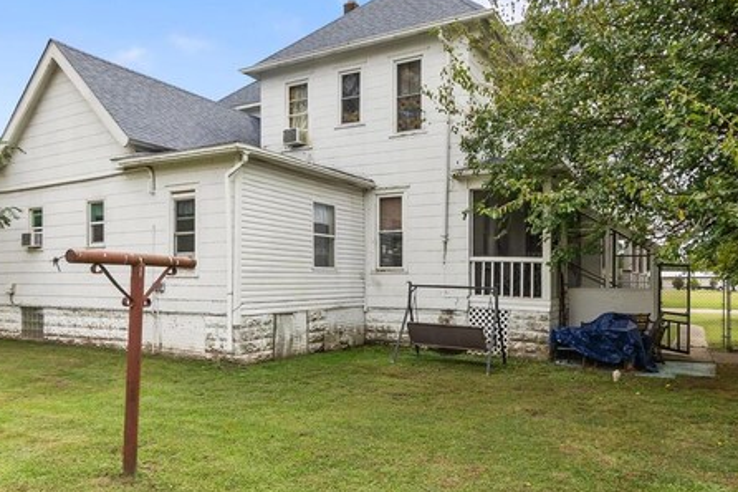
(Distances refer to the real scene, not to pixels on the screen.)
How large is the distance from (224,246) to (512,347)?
19.4 ft

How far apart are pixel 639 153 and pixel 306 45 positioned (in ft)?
29.8

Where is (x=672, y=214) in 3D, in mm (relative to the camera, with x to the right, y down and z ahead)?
(3943, -409, 6305)

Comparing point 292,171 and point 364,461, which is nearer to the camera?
point 364,461

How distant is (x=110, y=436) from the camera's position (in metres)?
5.36

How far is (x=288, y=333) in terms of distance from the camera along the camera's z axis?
10.4 m

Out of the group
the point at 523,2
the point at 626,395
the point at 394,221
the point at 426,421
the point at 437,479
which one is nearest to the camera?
the point at 437,479

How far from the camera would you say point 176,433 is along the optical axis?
18.0 ft

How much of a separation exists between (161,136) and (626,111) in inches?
372

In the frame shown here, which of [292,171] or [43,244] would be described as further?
[43,244]

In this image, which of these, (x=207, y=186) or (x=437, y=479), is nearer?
(x=437, y=479)

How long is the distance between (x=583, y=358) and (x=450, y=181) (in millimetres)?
4592

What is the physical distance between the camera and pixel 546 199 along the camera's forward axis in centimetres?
740

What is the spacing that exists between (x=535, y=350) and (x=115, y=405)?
7244mm

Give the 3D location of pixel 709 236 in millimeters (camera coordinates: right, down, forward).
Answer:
(4227, -126, 5976)

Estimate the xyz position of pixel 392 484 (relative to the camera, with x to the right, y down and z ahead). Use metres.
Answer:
(0.20, 1.88, 3.97)

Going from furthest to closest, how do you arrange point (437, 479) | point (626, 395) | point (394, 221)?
point (394, 221) → point (626, 395) → point (437, 479)

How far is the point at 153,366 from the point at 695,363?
10.1 metres

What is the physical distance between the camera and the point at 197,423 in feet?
19.2

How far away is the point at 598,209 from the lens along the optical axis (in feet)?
24.7

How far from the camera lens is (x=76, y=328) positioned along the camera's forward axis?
12184 mm

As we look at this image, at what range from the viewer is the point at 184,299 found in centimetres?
1028

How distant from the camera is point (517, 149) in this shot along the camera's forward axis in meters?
8.93
